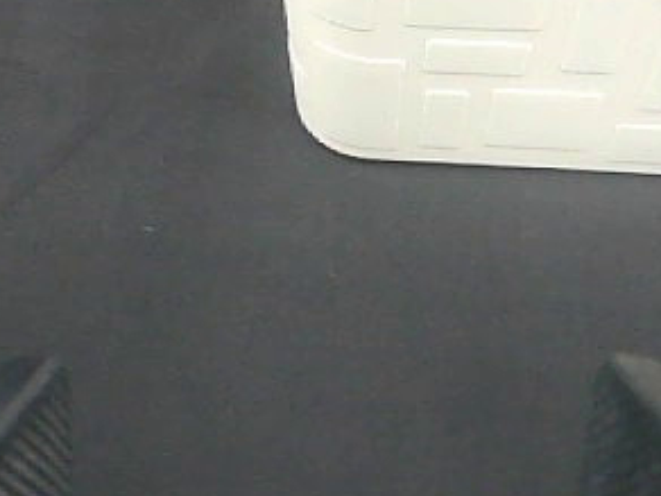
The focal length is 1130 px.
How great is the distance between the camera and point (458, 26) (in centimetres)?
38.2

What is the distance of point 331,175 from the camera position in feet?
1.459

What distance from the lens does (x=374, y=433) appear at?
38.5 cm

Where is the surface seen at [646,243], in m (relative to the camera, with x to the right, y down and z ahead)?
(0.119, -0.002, 0.431)

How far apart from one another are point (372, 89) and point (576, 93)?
0.074 metres

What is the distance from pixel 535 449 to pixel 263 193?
0.139 metres

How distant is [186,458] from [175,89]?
16.3 centimetres

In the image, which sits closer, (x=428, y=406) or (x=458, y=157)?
(x=428, y=406)

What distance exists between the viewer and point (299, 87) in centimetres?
43.7

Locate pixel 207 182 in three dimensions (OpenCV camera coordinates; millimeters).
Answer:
(-48, -26, 441)

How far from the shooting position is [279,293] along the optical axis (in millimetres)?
414

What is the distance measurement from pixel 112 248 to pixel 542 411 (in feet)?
0.543

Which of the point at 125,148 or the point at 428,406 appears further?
the point at 125,148

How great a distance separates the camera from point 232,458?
37.8 centimetres

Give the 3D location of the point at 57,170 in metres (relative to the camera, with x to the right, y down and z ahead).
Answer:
(-0.107, -0.030, 0.442)

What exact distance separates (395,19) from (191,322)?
129mm

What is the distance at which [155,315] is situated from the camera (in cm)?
40.7

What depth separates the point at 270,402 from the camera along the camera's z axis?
0.390m

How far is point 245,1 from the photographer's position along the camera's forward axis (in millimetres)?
498

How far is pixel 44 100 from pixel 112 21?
0.052 metres

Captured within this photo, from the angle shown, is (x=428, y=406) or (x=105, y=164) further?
(x=105, y=164)
